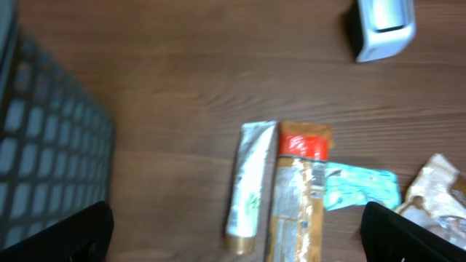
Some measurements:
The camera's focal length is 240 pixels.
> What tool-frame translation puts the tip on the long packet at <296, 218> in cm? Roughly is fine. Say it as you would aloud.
ten centimetres to the right, then twenty-one centimetres down, then twenty centimetres forward
